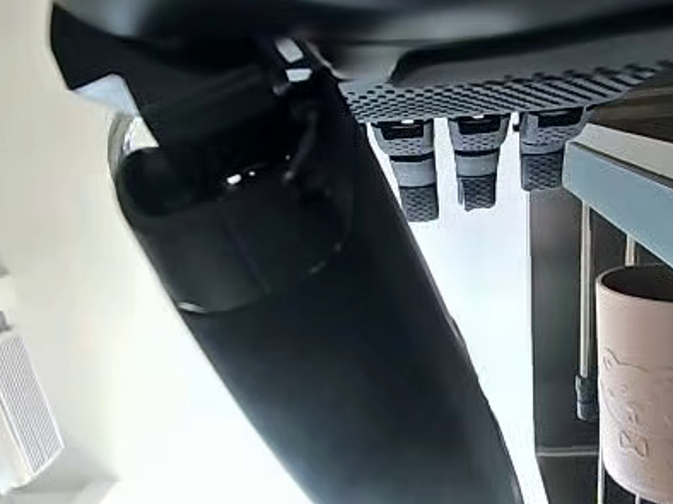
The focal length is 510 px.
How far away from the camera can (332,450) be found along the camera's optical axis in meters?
0.074

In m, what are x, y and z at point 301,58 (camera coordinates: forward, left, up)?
(0.061, 0.004, 0.023)

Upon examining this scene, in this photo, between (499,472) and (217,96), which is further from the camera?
(499,472)

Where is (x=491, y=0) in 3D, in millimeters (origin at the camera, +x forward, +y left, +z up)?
(50, -16, 26)

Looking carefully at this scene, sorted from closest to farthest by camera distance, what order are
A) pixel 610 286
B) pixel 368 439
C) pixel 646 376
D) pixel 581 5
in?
pixel 581 5, pixel 368 439, pixel 646 376, pixel 610 286

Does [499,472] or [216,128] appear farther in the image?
[499,472]

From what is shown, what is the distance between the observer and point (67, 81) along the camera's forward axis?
0.065 meters

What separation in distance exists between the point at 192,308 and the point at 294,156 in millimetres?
24

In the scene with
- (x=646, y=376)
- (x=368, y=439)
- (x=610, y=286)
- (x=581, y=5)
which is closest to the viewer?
(x=581, y=5)

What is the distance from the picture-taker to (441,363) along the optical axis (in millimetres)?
73

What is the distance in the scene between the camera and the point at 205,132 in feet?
0.209

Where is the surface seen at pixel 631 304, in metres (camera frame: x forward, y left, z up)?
(0.236, -0.145, -0.026)

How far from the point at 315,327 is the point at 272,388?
1.1 centimetres

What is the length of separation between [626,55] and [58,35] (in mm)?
67

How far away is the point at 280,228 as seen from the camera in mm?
65

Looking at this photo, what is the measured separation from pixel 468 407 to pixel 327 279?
1.21 inches

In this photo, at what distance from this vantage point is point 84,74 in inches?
2.53

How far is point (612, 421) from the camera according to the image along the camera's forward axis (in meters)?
0.259

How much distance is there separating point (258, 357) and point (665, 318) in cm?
22.3

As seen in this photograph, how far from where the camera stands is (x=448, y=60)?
6.1 centimetres

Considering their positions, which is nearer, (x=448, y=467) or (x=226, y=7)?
(x=226, y=7)

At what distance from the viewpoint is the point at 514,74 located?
0.212 ft

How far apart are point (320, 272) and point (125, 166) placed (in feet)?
0.091
